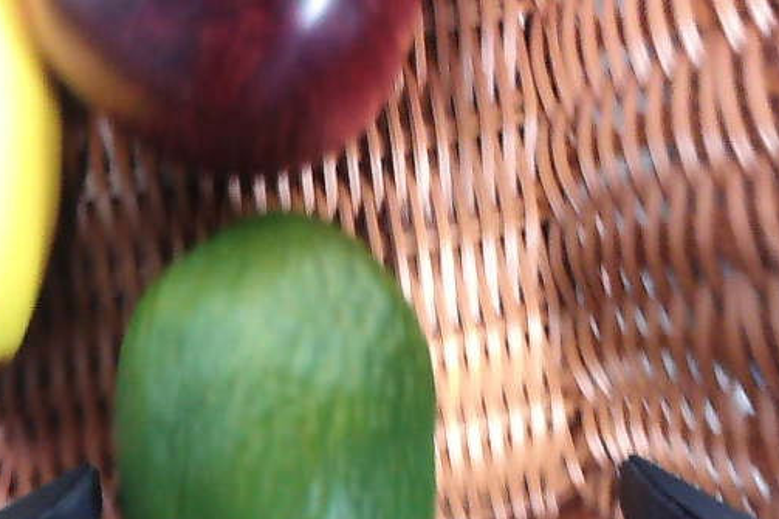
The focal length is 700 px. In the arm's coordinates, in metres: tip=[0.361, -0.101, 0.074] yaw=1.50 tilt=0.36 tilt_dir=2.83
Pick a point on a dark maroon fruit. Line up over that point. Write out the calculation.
Dark maroon fruit: at (229, 30)
Where the gripper would land: (368, 479)
Error right in the image ≈ -0.022 m
Error up in the image ≈ 0.071 m
Image right, in the arm's axes = (cos(yaw), sin(yaw)) = (cos(1.50), sin(1.50)) = (0.071, 0.997)
Image up, in the arm's axes = (-sin(yaw), cos(yaw)) = (-0.997, 0.071)
Move = error right × image right + error up × image up = -0.022 × (0.071, 0.997) + 0.071 × (-0.997, 0.071) = (-0.072, -0.017) m
New position = tip + move = (0.361, -0.101) + (-0.072, -0.017) = (0.289, -0.118) m
Length of the move = √((-0.072)² + (-0.017)²) = 0.074 m
Lined up before the move (within 0.02 m)? 0.074 ≥ 0.02, so no
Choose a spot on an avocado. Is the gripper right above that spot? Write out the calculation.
Avocado: at (274, 442)
Where the gripper would land: (368, 479)
Error right in the image ≈ -0.017 m
Error up in the image ≈ 0.010 m
Image right, in the arm's axes = (cos(yaw), sin(yaw)) = (cos(1.50), sin(1.50)) = (0.071, 0.997)
Image up, in the arm's axes = (-sin(yaw), cos(yaw)) = (-0.997, 0.071)
Move = error right × image right + error up × image up = -0.017 × (0.071, 0.997) + 0.010 × (-0.997, 0.071) = (-0.011, -0.016) m
New position = tip + move = (0.361, -0.101) + (-0.011, -0.016) = (0.350, -0.117) m
Length of the move = √((-0.011)² + (-0.016)²) = 0.019 m
Lined up (within 0.02 m)? 0.019 < 0.02, so yes
